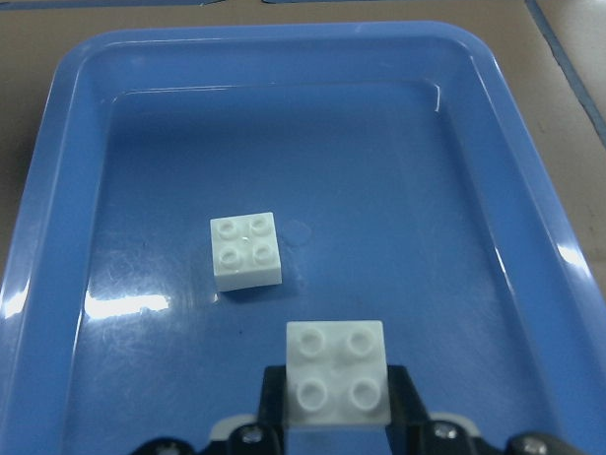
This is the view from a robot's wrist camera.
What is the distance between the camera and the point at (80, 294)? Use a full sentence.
From the lens, the point at (80, 294) is about 22.6 centimeters away.
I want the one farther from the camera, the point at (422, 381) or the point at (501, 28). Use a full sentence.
Looking at the point at (422, 381) and the point at (501, 28), the one further back is the point at (501, 28).
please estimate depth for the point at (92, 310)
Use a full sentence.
Relative to the camera, the point at (92, 310) sits at a depth of 22.3 centimeters.
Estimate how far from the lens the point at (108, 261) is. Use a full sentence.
The camera sees the point at (108, 261) at a depth of 23.7 centimeters.
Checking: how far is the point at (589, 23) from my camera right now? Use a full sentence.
Relative to the camera, the point at (589, 23) sits at a depth of 35.4 centimeters.
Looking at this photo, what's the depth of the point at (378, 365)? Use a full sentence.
Looking through the camera, the point at (378, 365) is about 14.5 centimeters away.
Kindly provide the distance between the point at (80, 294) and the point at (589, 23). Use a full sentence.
In the real scene, the point at (80, 294) and the point at (589, 23) are separated by 40.5 centimeters, point to point.
